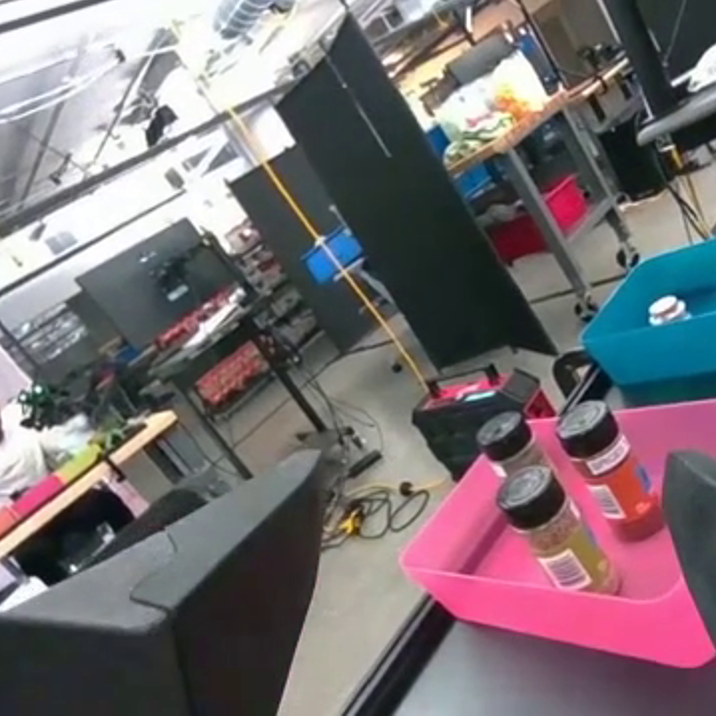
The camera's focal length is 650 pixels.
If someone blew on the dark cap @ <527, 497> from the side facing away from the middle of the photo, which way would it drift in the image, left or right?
left
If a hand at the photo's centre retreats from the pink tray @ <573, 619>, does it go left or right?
left
